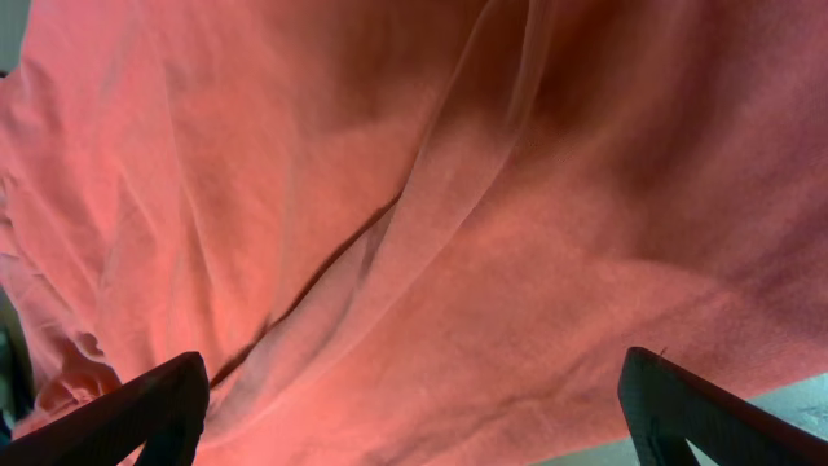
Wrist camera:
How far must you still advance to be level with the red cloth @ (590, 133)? 4.5 centimeters
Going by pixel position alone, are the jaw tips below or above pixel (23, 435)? above
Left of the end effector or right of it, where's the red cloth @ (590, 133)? right
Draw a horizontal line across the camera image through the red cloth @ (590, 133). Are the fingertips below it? yes
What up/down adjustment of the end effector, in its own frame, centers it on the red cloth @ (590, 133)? up 4.7 centimeters
